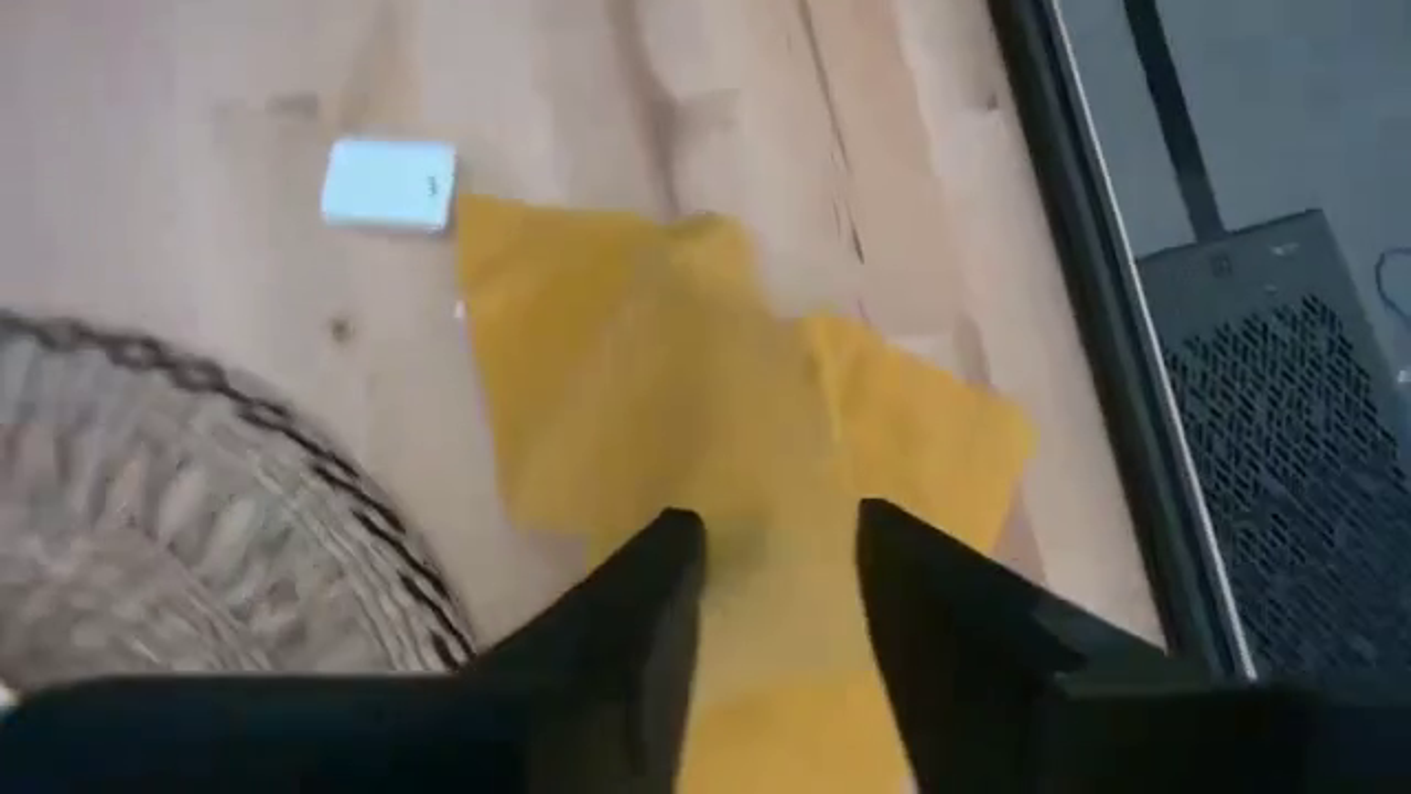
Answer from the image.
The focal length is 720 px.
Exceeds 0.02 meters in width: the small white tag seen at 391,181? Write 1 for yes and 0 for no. 1
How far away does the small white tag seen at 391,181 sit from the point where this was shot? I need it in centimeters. 28.2 centimeters
